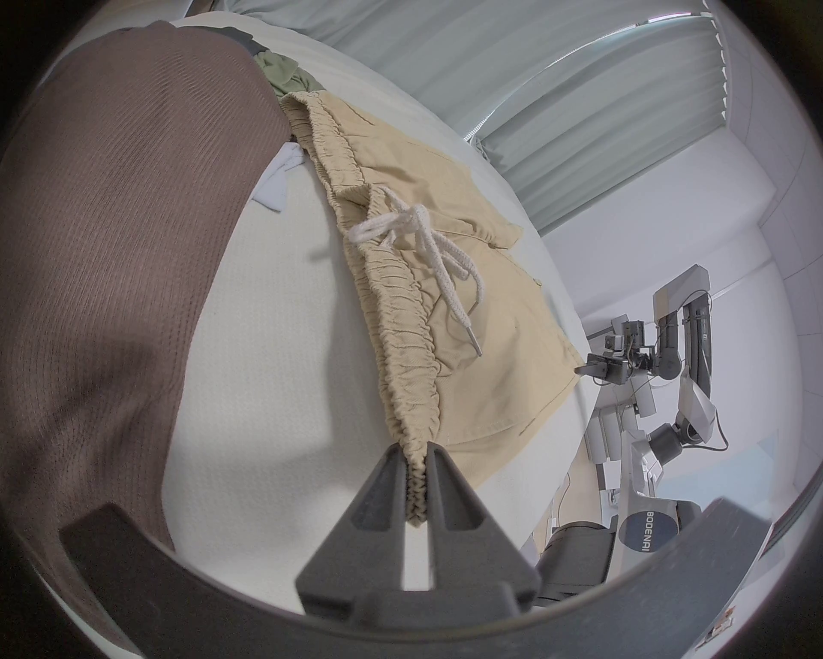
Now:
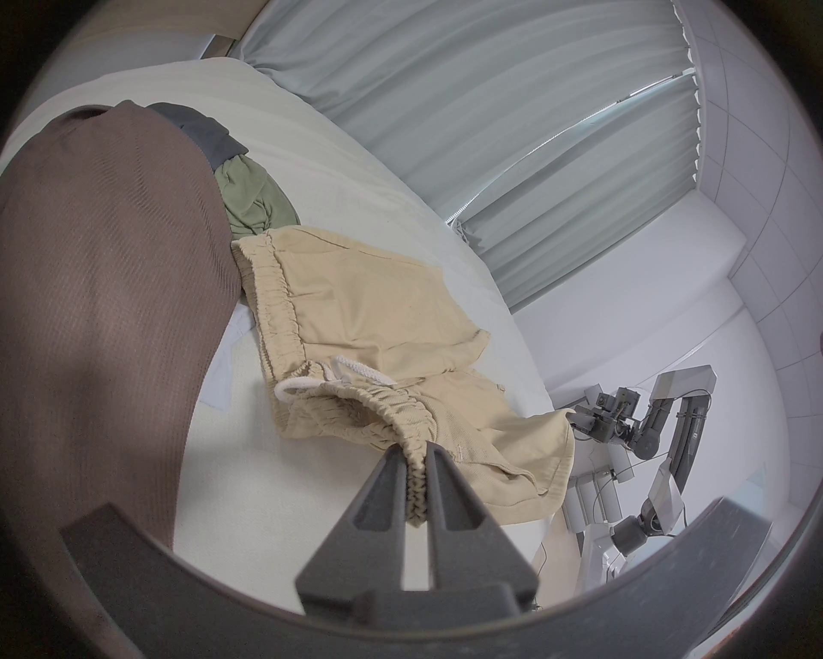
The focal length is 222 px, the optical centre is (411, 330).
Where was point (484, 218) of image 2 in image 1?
[504, 134]
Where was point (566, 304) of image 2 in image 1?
[594, 230]
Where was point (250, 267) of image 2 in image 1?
[302, 112]
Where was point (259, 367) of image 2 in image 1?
[313, 188]
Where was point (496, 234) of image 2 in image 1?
[518, 151]
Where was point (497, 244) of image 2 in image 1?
[519, 162]
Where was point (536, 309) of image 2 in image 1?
[563, 233]
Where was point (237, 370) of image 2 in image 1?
[292, 186]
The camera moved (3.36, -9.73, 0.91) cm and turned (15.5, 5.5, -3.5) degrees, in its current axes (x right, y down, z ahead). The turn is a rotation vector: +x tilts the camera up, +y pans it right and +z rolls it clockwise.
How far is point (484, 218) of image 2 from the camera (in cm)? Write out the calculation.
In image 1: (504, 134)
Lens distortion: too large to triangulate
Depth ≈ 132.2 cm
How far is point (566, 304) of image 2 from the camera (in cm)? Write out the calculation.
In image 1: (594, 230)
Lens distortion: too large to triangulate
Depth ≈ 189.1 cm
